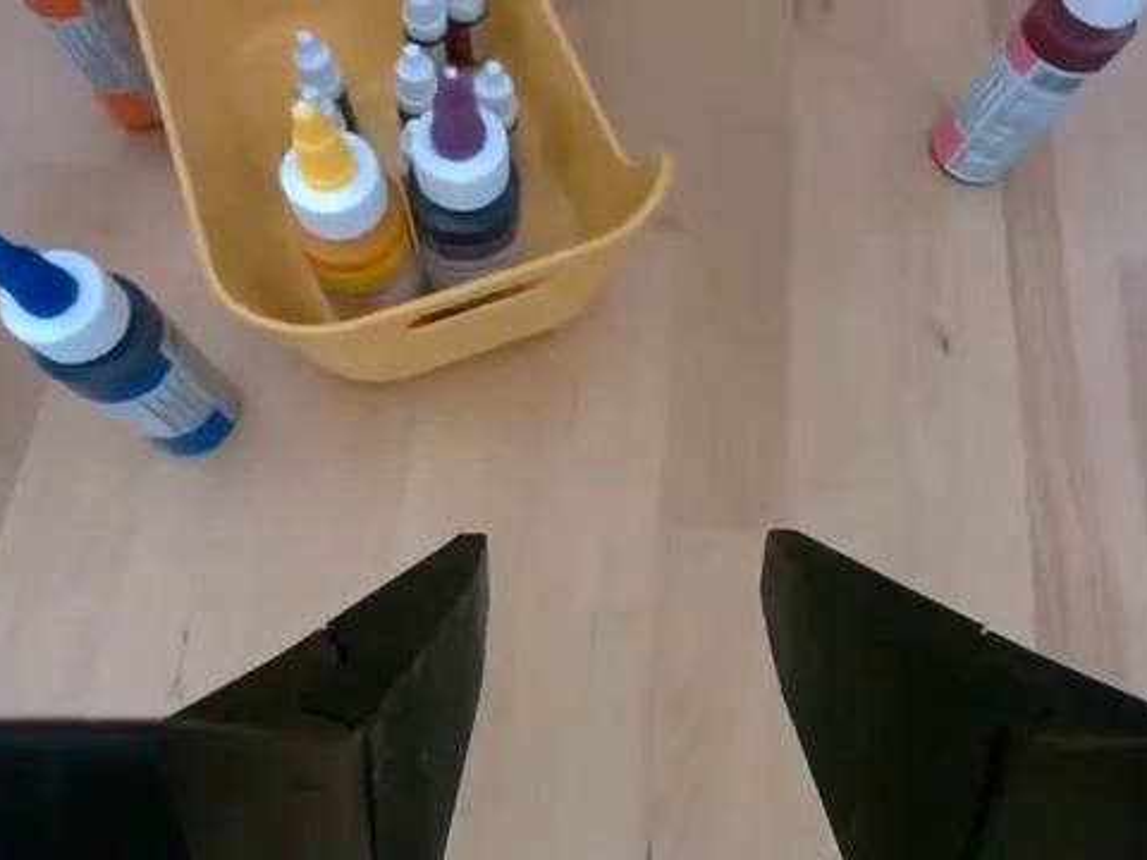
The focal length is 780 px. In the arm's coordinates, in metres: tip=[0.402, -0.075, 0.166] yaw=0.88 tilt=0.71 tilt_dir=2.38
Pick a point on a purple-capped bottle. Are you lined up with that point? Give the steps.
Purple-capped bottle: pixel (462, 177)
Going straight down, the gripper lands at: (558, 668)
Gap right in the picture ≈ -0.032 m
Gap up in the picture ≈ 0.122 m
Picture right, in the arm's axes = (cos(yaw), sin(yaw)) = (cos(0.88), sin(0.88)) = (0.637, 0.771)
Picture up, in the arm's axes = (-sin(yaw), cos(yaw)) = (-0.771, 0.637)
Move = gap right · picture right + gap up · picture up = -0.032 · (0.637, 0.771) + 0.122 · (-0.771, 0.637) = (-0.114, 0.053) m
Goal = tip + move = (0.402, -0.075) + (-0.114, 0.053) = (0.288, -0.022) m
Length of the move = √((-0.114)² + 0.053²) = 0.126 m
Lined up (within 0.02 m)? 0.126 ≥ 0.02, so no
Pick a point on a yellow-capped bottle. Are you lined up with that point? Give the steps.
Yellow-capped bottle: pixel (335, 204)
Going straight down, the gripper lands at: (558, 668)
Gap right in the picture ≈ -0.065 m
Gap up in the picture ≈ 0.112 m
Picture right, in the arm's axes = (cos(yaw), sin(yaw)) = (cos(0.88), sin(0.88)) = (0.637, 0.771)
Picture up, in the arm's axes = (-sin(yaw), cos(yaw)) = (-0.771, 0.637)
Move = gap right · picture right + gap up · picture up = -0.065 · (0.637, 0.771) + 0.112 · (-0.771, 0.637) = (-0.128, 0.021) m
Goal = tip + move = (0.402, -0.075) + (-0.128, 0.021) = (0.274, -0.054) m
Length of the move = √((-0.128)² + 0.021²) = 0.130 m
Lined up (within 0.02 m)? 0.130 ≥ 0.02, so no
